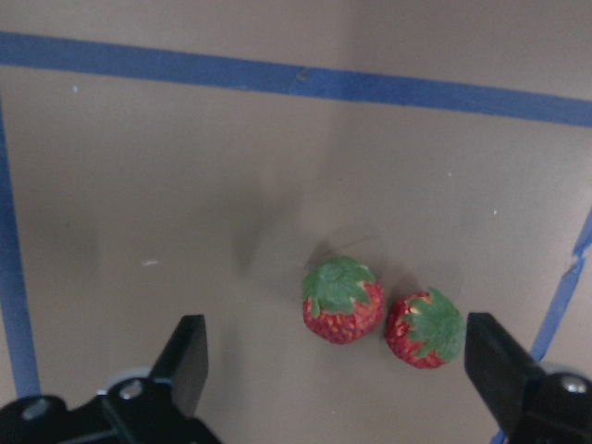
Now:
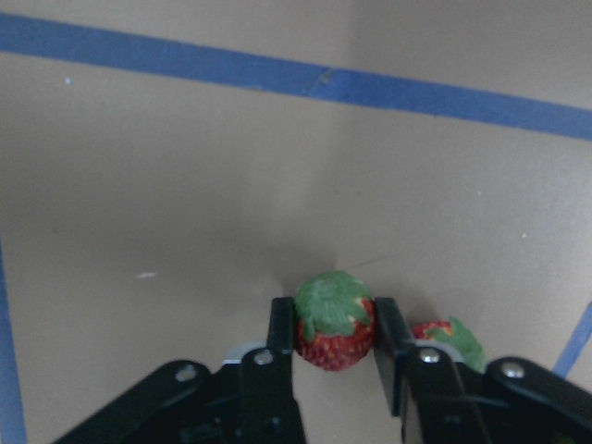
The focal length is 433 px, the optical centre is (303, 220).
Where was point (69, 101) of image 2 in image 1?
[77, 107]
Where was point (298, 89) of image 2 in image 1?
[278, 87]
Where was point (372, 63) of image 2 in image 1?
[343, 61]
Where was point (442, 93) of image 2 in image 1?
[408, 85]
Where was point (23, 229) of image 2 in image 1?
[39, 225]
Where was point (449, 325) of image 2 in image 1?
[428, 295]
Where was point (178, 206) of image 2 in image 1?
[177, 198]
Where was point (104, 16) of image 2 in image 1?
[105, 31]
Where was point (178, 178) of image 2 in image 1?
[175, 173]
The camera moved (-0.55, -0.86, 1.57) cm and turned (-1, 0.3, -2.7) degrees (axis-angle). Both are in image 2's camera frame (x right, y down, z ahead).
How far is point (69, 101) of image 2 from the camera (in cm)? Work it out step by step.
Match in image 1: (77, 107)
Lens distortion: small
With the camera's turn undone = (77, 107) rotated by (1, -0.3, 2.7) degrees = (79, 88)
Parallax in y = 88 - 101 = -13 px
Pixels from centre = 88 - 220 = -132 px
Depth = (focal length · move down - pixels from centre · move ahead) / parallax = (433 · (-0.86) - (-132) · 1.57) / (-13) = (-372.38 - (-207.24)) / (-13) = -165.14 / (-13) = 12.7 cm
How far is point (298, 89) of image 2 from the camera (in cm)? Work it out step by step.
Match in image 1: (278, 87)
Lens distortion: small
With the camera's turn undone = (278, 87) rotated by (1, -0.3, 2.7) degrees = (282, 78)
Parallax in x = 282 - 298 = -16 px
Pixels from centre = 282 - 303 = -21 px
Depth = (focal length · move right - pixels from centre · move ahead) / parallax = (433 · (-0.55) - (-21) · 1.57) / (-16) = (-238.15 - (-32.97)) / (-16) = -205.18 / (-16) = 12.8 cm
